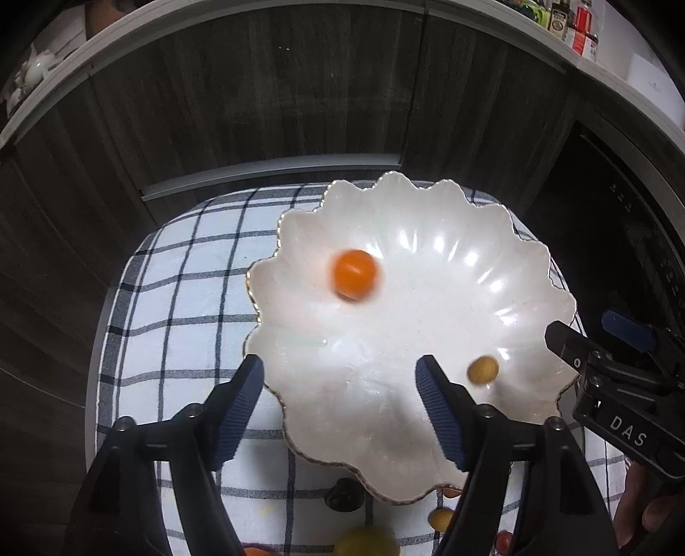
(1) Give the pixel coordinates of the blurred orange fruit. (Use 'N/A' if it's out of view.)
Solution: (354,274)
(2) Ranking the surface at (318,208) and the surface at (413,451) by distance from the camera, which comes out farther?
Solution: surface at (318,208)
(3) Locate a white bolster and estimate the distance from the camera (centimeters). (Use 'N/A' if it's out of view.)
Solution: N/A
(4) need distance the surface at (193,337) to the surface at (323,138)
Answer in centimeters. Number only.
Solution: 41.2
(5) What's the camera's distance to the checked cloth at (184,274), in centimeters? Number only. (Use 'N/A' if it's out of view.)
Solution: 25.9
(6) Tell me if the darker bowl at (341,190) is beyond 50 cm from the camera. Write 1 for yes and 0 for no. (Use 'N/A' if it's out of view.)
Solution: N/A
(7) How far into the scene is the white scalloped bowl at (428,240), counting from the camera, in centimeters? Number only. (Use 'N/A' if it's out of view.)
Solution: 27.1
